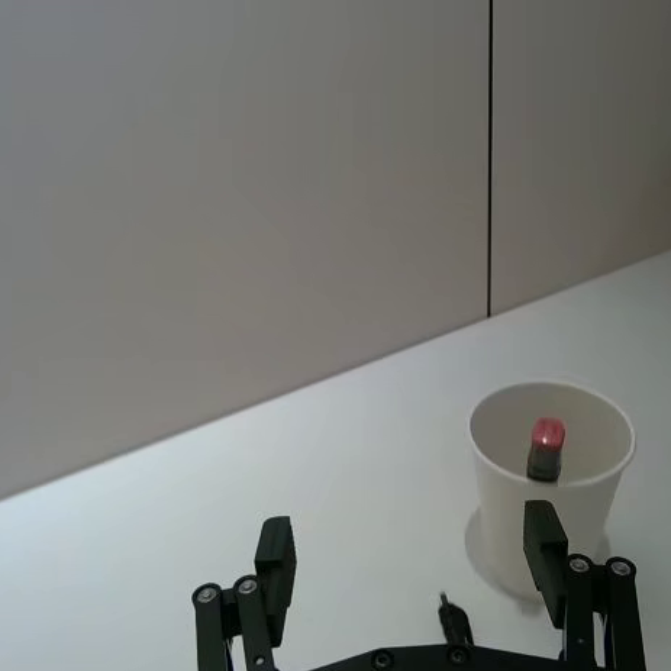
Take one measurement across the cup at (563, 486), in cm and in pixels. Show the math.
Actual span ≈ 7.1 cm
Endpoints: (480, 497), (618, 480)
Apparent span = √((618 - 480)² + (497 - 480)²) = 139 px
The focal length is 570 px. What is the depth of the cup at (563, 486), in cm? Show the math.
Depth = focal length × actual span / apparent span = 570 × 7.1 / 139 = 29.1 cm
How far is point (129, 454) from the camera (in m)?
0.482
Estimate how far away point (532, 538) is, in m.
0.173
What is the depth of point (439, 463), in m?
0.450
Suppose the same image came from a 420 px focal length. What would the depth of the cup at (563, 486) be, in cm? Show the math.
Depth = focal length × actual span / apparent span = 420 × 7.1 / 139 = 21.5 cm
